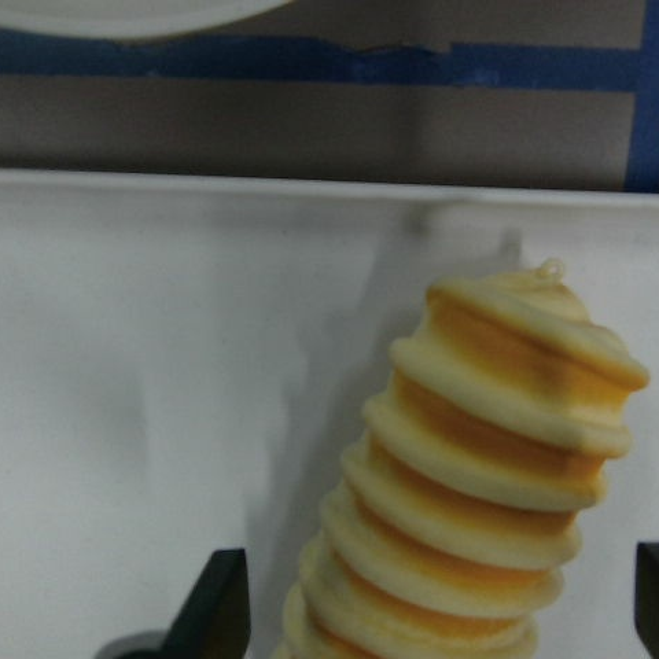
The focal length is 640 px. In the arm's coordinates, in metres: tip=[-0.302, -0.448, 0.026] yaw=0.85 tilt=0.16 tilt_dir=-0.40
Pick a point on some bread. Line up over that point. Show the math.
Bread: at (483, 481)
Where the gripper would land: (436, 559)
Error right in the picture ≈ 0.009 m
Error up in the picture ≈ 0.029 m
Picture right, in the arm's axes = (cos(yaw), sin(yaw)) = (cos(0.85), sin(0.85)) = (0.660, 0.751)
Picture up, in the arm's axes = (-sin(yaw), cos(yaw)) = (-0.751, 0.660)
Move = error right × picture right + error up × picture up = 0.009 × (0.660, 0.751) + 0.029 × (-0.751, 0.660) = (-0.016, 0.026) m
Target = tip + move = (-0.302, -0.448) + (-0.016, 0.026) = (-0.318, -0.422) m
Length of the move = √((-0.016)² + 0.026²) = 0.031 m
Lined up to begin with (within 0.02 m)? 0.031 ≥ 0.02, so no
